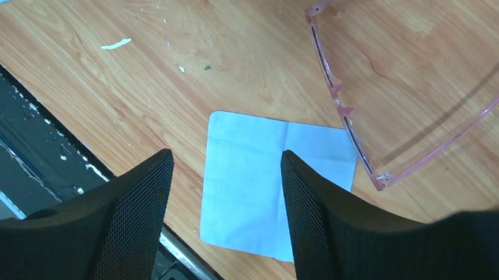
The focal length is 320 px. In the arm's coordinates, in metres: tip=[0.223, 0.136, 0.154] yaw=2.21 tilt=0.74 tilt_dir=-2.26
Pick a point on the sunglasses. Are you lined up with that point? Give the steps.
Sunglasses: pixel (336, 90)
Where the gripper would land if it went straight down: (265, 112)
Error right in the image ≈ 0.060 m
Error up in the image ≈ 0.022 m
Image right, in the arm's axes = (cos(yaw), sin(yaw)) = (cos(2.21), sin(2.21)) = (-0.597, 0.803)
Image up, in the arm's axes = (-sin(yaw), cos(yaw)) = (-0.803, -0.597)
Move = error right × image right + error up × image up = 0.060 × (-0.597, 0.803) + 0.022 × (-0.803, -0.597) = (-0.053, 0.035) m
Goal = tip + move = (0.223, 0.136) + (-0.053, 0.035) = (0.170, 0.171) m
Length of the move = √((-0.053)² + 0.035²) = 0.064 m
Lined up (within 0.02 m)? 0.064 ≥ 0.02, so no
